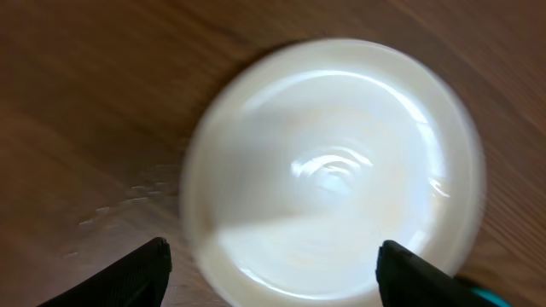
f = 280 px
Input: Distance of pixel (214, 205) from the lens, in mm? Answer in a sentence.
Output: The camera sees pixel (214, 205) at a depth of 188 mm.
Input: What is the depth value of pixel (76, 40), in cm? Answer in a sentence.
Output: The distance between the lens and pixel (76, 40) is 16.6 cm.
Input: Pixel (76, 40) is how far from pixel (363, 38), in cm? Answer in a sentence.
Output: Pixel (363, 38) and pixel (76, 40) sit about 18.3 cm from each other.
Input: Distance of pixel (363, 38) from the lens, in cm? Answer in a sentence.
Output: Along the camera's viewing axis, pixel (363, 38) is 19.0 cm out.
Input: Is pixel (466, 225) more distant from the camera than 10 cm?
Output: Yes
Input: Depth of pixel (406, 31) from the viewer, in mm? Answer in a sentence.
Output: Seen from the camera, pixel (406, 31) lies at a depth of 194 mm.
